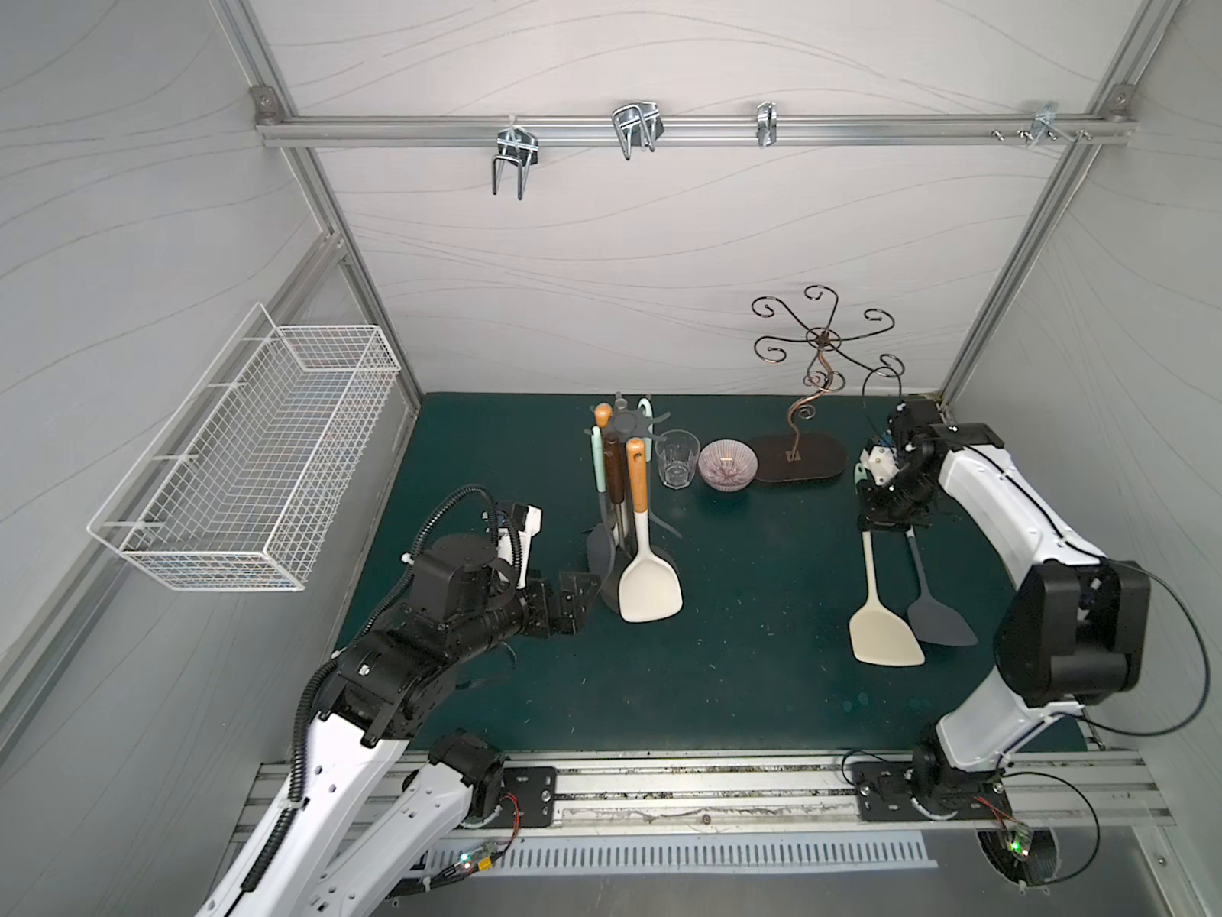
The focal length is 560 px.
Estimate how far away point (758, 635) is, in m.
0.90
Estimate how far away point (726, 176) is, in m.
0.91
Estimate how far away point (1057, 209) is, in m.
0.92
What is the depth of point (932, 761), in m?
0.67
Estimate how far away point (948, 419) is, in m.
1.28
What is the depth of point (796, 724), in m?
0.81
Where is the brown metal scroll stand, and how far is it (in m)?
(793, 456), 1.111 m
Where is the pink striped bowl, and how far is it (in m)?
(728, 464), 1.101 m
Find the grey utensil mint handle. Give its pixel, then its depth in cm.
(600, 536), 88.5 cm
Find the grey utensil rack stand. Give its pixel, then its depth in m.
(628, 424), 0.648 m
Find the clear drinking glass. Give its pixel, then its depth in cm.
(676, 449), 108.5 cm
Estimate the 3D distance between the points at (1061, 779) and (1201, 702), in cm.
31.3
